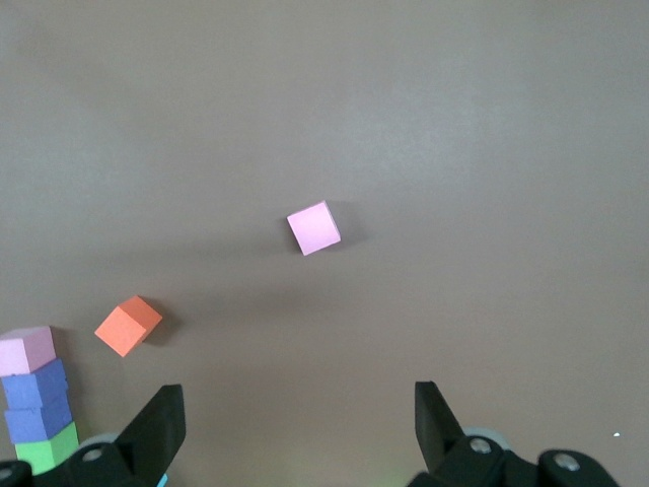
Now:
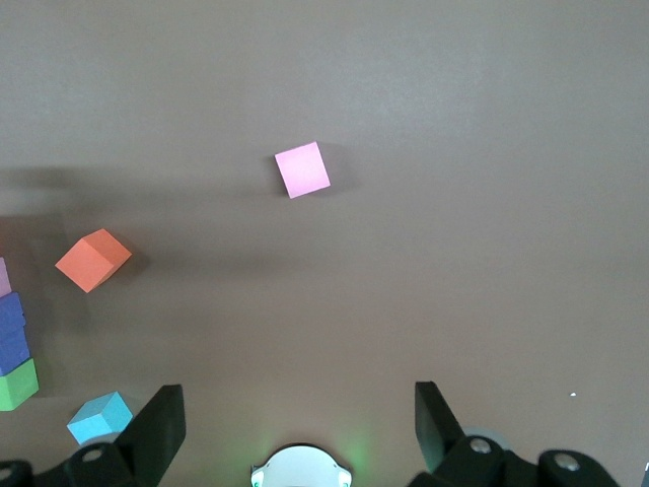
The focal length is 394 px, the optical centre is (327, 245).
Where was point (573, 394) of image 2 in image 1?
[618, 434]
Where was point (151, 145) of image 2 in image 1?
[177, 217]
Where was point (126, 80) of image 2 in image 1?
[153, 162]
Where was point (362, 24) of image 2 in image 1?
[358, 94]
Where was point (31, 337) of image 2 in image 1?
[74, 402]
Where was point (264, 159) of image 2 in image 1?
[277, 221]
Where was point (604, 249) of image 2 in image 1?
[623, 280]
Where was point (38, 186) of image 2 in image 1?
[79, 261]
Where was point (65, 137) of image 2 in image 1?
[102, 216]
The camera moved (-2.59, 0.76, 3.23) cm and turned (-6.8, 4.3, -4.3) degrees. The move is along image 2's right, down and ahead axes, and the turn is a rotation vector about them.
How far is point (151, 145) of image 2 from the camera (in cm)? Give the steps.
In image 1: (177, 217)
Lens distortion: small
Without the rotation = (177, 217) rotated by (6.8, -4.3, 4.3) degrees = (144, 155)
Shift in y = 155 − 145 = 10 px
Pixels from centre = 155 − 245 = -90 px
Depth = (focal length × move down − pixels from centre × move ahead) / shift = (394 × 0.76 − (-90) × 3.23) / 10 = (299.44 − (-290.7)) / 10 = 590.14 / 10 = 59.0 cm
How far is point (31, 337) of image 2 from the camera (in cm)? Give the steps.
In image 1: (74, 402)
Lens distortion: small
Without the rotation = (74, 402) rotated by (6.8, -4.3, 4.3) degrees = (31, 336)
Shift in y = 336 − 337 = -1 px, too small to triangulate
Depth by eye ≈ 66.6 cm
